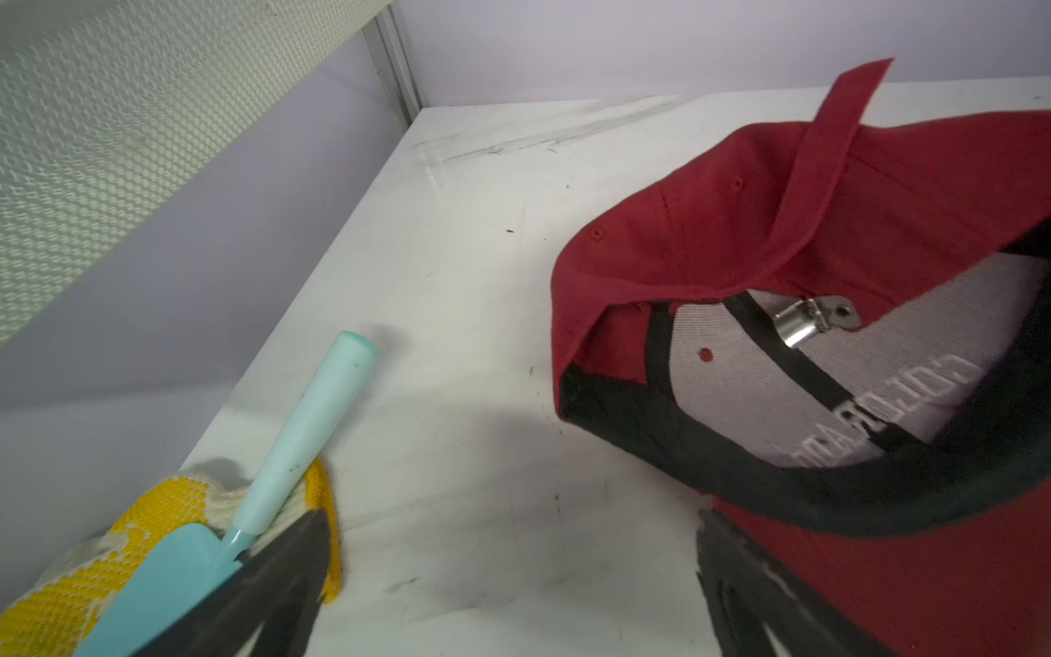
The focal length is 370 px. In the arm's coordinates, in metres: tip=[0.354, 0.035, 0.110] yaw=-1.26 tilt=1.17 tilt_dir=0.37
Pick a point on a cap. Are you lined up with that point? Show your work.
Cap: pixel (801, 313)
Where the gripper would land, going straight down: (547, 582)
Gap right in the picture: about 0.141 m
Gap up in the picture: about 0.104 m
Picture right, in the arm's axes = (cos(yaw), sin(yaw)) = (cos(-1.26), sin(-1.26)) = (0.306, -0.952)
Picture up, in the arm's axes = (-sin(yaw), cos(yaw)) = (0.952, 0.306)
Move = gap right * picture right + gap up * picture up = 0.141 * (0.306, -0.952) + 0.104 * (0.952, 0.306) = (0.142, -0.102) m
New position = tip + move = (0.354, 0.035) + (0.142, -0.102) = (0.496, -0.067) m
Distance to move = sqrt(0.142^2 + (-0.102)^2) = 0.175 m
Lined up (within 0.02 m)? 0.175 >= 0.02, so no
